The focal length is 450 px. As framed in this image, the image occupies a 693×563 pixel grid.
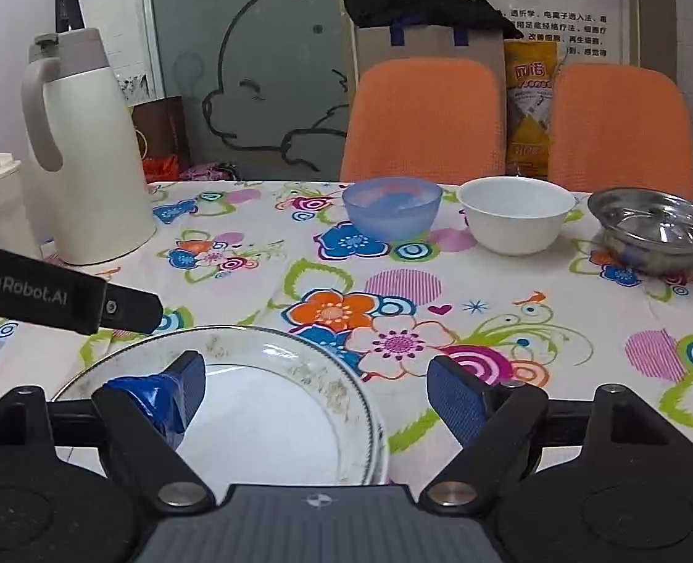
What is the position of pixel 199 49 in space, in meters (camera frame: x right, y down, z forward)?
(-0.566, -0.899, 1.565)

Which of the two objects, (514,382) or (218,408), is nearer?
(514,382)

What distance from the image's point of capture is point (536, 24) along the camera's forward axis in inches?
45.65

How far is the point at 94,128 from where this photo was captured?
1.324 feet

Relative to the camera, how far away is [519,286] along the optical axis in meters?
0.361

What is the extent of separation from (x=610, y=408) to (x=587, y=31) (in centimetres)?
146.8

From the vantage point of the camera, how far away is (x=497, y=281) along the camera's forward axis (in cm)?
37.1

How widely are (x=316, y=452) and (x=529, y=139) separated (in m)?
1.227

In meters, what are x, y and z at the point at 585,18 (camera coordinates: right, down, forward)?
(0.744, -0.776, 1.096)

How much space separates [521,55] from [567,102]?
409 mm

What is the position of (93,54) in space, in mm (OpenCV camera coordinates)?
(-268, -238, 393)

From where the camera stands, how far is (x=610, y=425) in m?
0.073

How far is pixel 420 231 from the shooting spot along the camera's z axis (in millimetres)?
437

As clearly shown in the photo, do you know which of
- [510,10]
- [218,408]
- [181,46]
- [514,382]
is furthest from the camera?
[181,46]

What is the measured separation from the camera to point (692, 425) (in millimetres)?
206

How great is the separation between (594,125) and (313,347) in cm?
90.5

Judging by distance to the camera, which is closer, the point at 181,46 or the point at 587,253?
the point at 587,253

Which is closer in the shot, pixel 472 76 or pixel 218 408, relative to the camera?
pixel 218 408

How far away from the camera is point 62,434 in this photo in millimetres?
78

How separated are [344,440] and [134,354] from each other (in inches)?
5.37

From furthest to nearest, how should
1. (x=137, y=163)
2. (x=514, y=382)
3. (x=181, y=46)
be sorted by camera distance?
(x=181, y=46) > (x=137, y=163) > (x=514, y=382)

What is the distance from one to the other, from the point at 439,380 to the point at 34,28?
80.6 cm

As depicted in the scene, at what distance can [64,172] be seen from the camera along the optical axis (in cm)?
40.0
